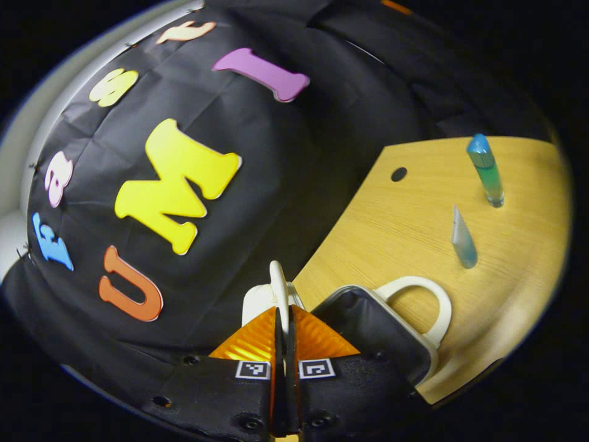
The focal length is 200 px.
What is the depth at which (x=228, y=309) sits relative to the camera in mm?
551

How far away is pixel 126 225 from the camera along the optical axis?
430mm

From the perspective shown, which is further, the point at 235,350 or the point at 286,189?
the point at 286,189

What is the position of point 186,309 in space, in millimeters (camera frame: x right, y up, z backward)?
(-360, -338, -516)

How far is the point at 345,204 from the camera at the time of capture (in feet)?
1.898

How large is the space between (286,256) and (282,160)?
0.311 meters

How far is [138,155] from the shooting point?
402mm

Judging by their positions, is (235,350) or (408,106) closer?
(235,350)

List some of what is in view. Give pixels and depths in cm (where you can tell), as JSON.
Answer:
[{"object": "suitcase", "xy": [379, 325]}, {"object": "pale wooden counter", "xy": [404, 228], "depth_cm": 35.8}, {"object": "clear blue-tipped tube", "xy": [463, 240]}]

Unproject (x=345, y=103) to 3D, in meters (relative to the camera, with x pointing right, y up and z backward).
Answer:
(0.167, 0.427, -0.504)

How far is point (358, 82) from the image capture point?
0.492m

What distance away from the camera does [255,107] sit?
0.454m

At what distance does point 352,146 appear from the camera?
0.543m

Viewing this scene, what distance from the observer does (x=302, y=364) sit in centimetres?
6.2

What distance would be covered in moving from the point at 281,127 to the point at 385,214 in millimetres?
378

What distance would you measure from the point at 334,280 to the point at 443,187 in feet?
1.127

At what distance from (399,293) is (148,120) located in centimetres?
79.0
